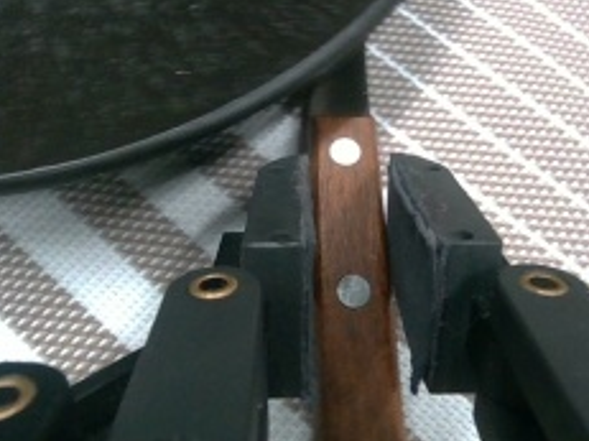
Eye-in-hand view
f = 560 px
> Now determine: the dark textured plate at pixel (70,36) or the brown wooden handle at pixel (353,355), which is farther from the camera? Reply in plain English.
Farther: the dark textured plate
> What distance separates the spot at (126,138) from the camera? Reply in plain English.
Its depth is about 0.091m.
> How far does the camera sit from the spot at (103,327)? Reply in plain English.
0.103m or so.
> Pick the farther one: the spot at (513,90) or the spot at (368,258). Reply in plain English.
The spot at (513,90) is the farther one.
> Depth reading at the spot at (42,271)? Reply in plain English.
Around 0.106m.
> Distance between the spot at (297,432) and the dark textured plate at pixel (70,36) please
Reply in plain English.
Looks like 0.086m.
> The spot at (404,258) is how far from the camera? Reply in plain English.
It's about 0.090m away.
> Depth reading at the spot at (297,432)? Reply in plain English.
Roughly 0.099m.
